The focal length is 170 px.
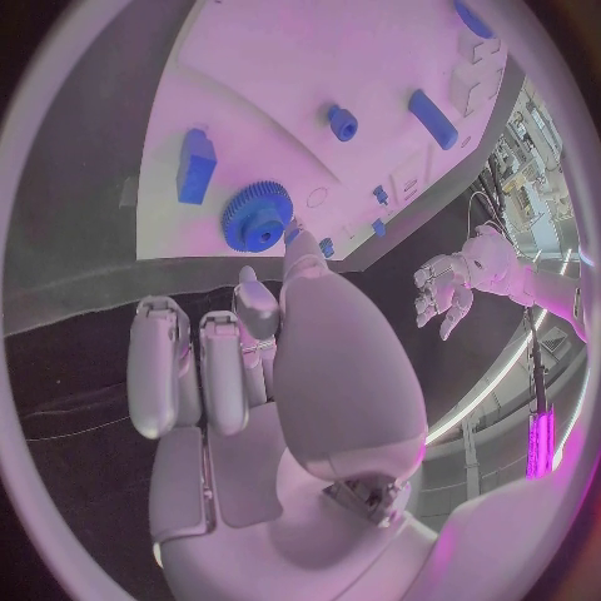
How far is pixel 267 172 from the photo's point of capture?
4.08 inches

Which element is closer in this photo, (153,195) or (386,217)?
(153,195)

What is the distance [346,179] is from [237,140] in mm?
98

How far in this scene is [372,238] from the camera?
0.37 m

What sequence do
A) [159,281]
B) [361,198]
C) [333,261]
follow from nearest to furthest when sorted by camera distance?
[159,281]
[361,198]
[333,261]

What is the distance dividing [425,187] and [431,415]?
1.27 meters

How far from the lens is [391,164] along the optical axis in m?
0.15

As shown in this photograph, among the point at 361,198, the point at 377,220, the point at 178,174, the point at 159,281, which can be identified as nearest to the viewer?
the point at 178,174

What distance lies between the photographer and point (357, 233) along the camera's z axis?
0.29 meters

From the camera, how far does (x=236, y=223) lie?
0.11 meters

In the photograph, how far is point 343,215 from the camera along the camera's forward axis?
21.2 cm

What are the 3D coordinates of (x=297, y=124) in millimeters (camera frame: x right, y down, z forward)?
(1, -74, 71)

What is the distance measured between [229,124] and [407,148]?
18.4 centimetres

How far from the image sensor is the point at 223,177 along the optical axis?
0.09 meters

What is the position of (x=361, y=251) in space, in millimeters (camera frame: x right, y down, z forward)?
(172, -102, 413)

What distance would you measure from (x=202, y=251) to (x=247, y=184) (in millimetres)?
65

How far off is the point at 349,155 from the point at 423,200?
0.35 m

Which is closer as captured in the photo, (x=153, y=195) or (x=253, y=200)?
(x=153, y=195)

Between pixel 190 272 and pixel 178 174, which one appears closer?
pixel 178 174

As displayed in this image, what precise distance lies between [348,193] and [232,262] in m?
0.15

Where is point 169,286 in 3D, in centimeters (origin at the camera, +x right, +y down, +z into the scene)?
(-13.2, -1.2, 14.8)

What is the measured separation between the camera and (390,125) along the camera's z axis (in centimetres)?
8.8

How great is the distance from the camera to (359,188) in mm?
171
